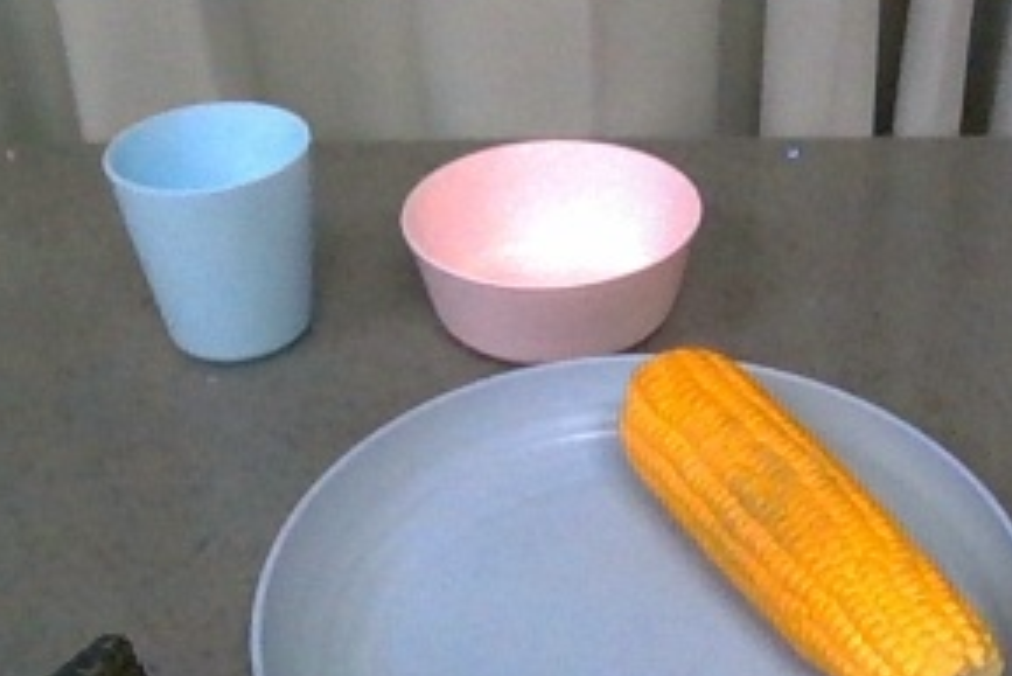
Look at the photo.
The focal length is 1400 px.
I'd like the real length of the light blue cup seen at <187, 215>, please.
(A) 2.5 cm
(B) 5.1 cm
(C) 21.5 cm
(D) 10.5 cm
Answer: (D) 10.5 cm
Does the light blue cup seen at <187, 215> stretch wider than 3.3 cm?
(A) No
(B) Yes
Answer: (B) Yes
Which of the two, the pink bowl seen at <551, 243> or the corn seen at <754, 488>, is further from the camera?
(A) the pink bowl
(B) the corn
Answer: (A) the pink bowl
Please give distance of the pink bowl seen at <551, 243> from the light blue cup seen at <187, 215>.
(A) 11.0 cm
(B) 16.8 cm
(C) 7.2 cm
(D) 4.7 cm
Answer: (B) 16.8 cm
